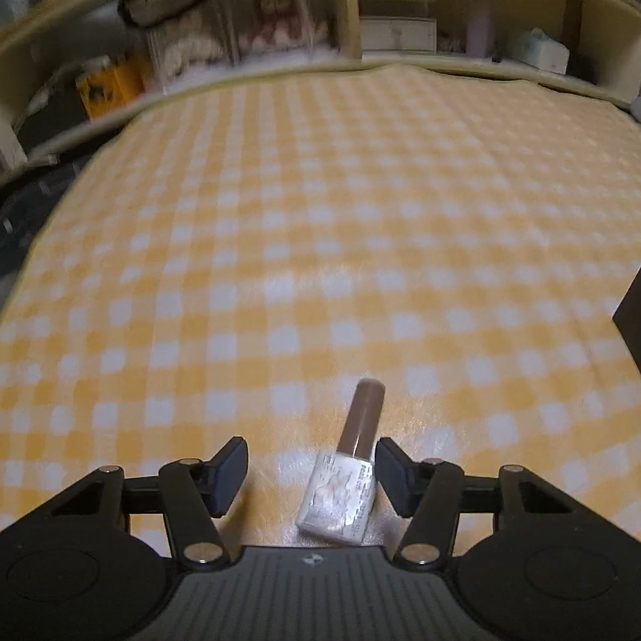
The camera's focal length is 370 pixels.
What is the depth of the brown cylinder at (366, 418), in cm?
19.1
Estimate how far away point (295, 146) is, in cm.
34.4
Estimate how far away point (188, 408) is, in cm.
20.6
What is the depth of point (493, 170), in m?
0.314
